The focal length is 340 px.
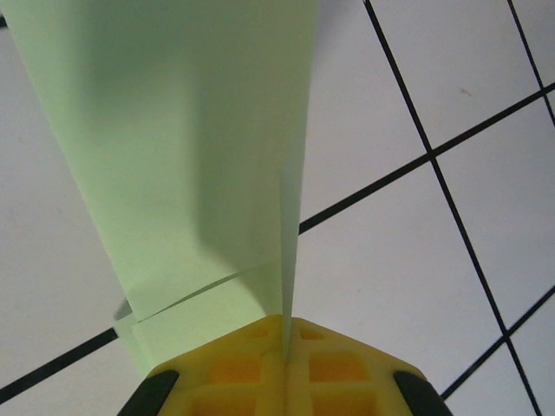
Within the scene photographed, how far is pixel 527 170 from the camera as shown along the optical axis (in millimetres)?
189

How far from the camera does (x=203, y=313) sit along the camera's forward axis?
0.393ft

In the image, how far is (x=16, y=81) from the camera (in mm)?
104

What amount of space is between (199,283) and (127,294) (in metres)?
0.024

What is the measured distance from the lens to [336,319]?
138 millimetres

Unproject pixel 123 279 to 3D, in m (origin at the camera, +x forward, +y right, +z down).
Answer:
(0.111, -0.050, 0.023)

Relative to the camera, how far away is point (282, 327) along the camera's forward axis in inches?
3.27

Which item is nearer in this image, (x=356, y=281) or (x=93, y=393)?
(x=93, y=393)

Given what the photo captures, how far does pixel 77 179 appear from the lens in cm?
10.8

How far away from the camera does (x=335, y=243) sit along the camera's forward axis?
14.0 cm

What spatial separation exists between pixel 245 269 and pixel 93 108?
0.075 meters

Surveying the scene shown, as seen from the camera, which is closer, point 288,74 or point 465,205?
point 288,74

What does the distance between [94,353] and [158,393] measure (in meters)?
0.062

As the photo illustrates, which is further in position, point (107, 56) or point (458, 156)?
point (458, 156)

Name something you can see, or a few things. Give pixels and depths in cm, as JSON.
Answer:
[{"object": "paper plane", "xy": [191, 156], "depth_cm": 12.0}]

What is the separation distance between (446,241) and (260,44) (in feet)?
0.398

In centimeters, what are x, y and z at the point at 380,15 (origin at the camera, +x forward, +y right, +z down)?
(15.8, 4.8, -9.0)

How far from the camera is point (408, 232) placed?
15.5 cm
